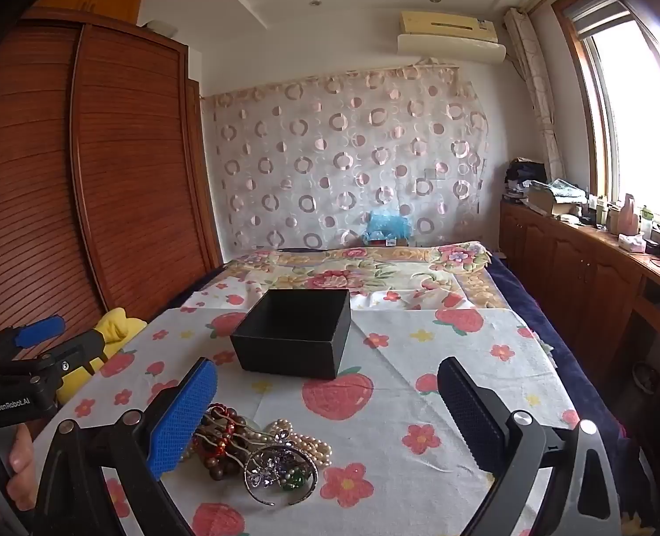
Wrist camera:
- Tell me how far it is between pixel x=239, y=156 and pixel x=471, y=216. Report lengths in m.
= 1.99
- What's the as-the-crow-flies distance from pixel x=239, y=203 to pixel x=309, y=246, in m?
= 0.74
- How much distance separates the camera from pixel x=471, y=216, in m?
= 1.97
